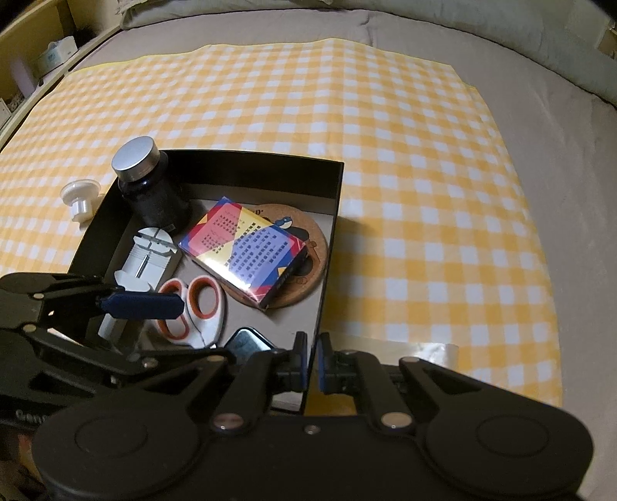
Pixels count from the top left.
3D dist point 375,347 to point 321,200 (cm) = 12
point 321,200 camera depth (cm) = 23
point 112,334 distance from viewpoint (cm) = 18
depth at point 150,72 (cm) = 39
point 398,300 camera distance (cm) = 22
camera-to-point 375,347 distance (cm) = 20
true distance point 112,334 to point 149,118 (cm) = 31
